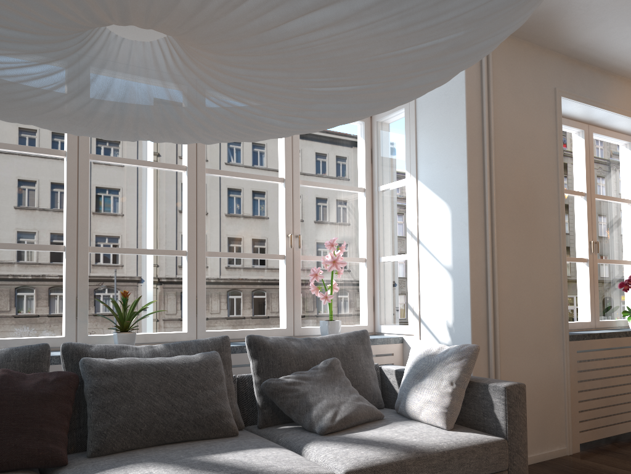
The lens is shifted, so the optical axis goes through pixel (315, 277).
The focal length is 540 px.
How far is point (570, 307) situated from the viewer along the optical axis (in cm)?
4595

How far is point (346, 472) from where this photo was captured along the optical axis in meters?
2.11

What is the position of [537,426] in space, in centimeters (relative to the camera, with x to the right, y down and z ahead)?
(146, 97, 357)

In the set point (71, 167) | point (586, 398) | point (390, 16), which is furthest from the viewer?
point (586, 398)

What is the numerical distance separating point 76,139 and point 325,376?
1.92 metres

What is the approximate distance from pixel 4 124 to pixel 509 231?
58.8m

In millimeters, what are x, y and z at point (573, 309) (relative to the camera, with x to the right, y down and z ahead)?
(21746, 2650, 45951)

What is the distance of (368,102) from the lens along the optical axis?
1.13m

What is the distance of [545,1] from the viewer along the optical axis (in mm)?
3173

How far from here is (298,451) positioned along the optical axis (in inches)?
94.6

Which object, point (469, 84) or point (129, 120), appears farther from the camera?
point (469, 84)

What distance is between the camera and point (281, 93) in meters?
1.03

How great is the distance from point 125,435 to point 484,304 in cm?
219

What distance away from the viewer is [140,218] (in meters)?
54.4

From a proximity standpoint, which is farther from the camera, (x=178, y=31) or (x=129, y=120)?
(x=129, y=120)

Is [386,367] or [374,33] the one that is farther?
[386,367]

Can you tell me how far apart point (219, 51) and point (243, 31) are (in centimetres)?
9

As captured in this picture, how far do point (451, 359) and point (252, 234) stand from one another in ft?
168

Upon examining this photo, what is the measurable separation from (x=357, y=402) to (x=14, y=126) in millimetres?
58826

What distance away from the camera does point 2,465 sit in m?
2.00

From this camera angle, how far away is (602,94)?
4.14 meters

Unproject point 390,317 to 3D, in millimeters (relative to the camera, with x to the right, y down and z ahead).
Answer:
(4241, 2234, 30864)

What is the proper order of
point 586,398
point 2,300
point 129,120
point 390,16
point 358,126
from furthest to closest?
point 2,300 > point 358,126 > point 586,398 > point 129,120 > point 390,16
